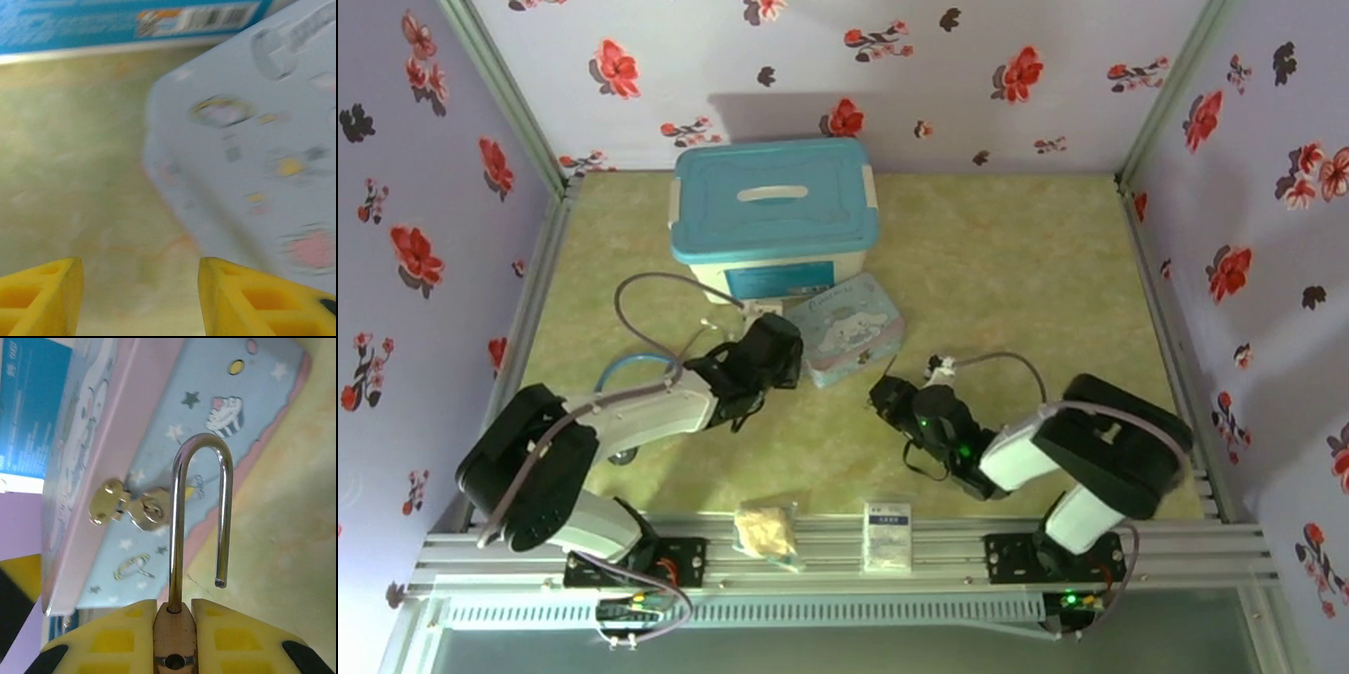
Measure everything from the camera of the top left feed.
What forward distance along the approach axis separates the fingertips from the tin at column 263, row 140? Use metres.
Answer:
0.024 m
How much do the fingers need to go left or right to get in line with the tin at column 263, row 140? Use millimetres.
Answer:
Right 44 mm
